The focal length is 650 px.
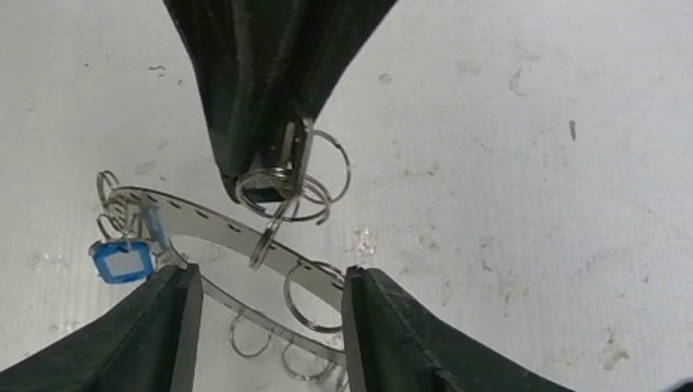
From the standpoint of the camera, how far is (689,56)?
0.414 metres

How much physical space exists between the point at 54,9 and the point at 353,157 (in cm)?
19.7

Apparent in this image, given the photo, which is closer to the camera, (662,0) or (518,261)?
(518,261)

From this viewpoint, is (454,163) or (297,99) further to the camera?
(454,163)

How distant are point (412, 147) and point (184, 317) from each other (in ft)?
0.823

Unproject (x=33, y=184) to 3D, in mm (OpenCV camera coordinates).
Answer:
(-164, -6, 326)

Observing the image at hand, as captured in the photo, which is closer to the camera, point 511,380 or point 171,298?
point 511,380

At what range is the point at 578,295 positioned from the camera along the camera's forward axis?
346mm

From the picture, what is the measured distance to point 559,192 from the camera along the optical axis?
0.367 metres

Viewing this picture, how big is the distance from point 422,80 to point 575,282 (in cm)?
13.8

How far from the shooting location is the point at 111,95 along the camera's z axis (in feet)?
1.154

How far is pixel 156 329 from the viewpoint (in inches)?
4.03

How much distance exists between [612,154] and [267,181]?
0.933ft

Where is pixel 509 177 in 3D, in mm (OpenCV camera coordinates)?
(88, -10, 366)

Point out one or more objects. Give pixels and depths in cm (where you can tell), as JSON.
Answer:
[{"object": "ring", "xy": [207, 223]}, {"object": "key", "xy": [294, 150], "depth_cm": 14.3}]

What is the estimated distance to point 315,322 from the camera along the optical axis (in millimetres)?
320

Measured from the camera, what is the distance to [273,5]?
0.114m

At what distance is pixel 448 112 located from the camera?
1.234 feet
